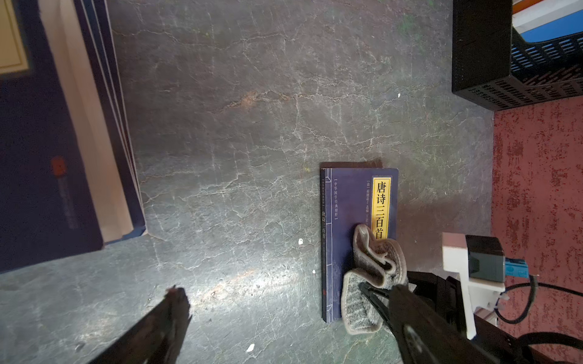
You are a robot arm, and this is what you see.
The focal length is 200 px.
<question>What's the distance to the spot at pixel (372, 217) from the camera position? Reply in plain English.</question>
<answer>From the lens, the spot at pixel (372, 217) is about 29.9 centimetres away.</answer>
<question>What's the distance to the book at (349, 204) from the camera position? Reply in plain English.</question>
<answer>From the lens, the book at (349, 204) is about 27.5 centimetres away.</answer>
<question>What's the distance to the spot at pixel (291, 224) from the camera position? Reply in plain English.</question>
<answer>From the lens, the spot at pixel (291, 224) is about 24.3 centimetres away.</answer>
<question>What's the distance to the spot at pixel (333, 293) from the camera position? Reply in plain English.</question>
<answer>From the lens, the spot at pixel (333, 293) is about 26.3 centimetres away.</answer>
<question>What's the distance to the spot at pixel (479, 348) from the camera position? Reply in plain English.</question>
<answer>From the lens, the spot at pixel (479, 348) is about 20.7 centimetres away.</answer>
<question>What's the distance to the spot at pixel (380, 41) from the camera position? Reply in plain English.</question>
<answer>From the lens, the spot at pixel (380, 41) is about 32.3 centimetres away.</answer>
